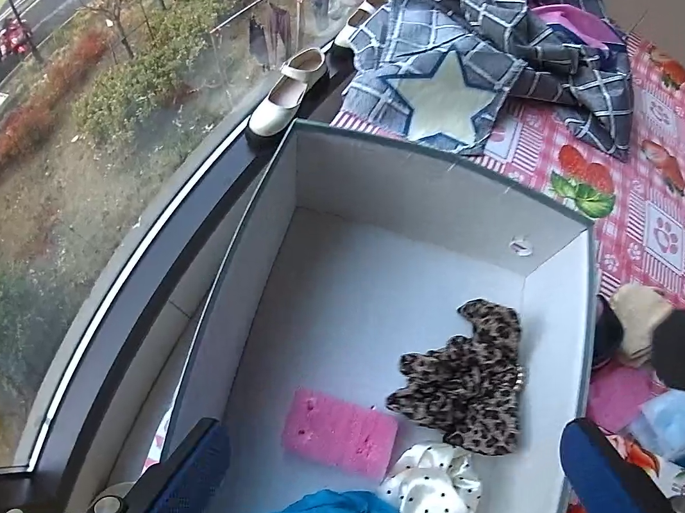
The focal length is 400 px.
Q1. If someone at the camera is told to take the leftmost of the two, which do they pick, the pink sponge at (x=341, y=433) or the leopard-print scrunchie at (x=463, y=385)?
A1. The pink sponge

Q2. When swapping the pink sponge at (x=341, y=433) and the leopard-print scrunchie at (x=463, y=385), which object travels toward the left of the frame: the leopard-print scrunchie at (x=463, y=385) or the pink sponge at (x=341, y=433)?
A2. The leopard-print scrunchie

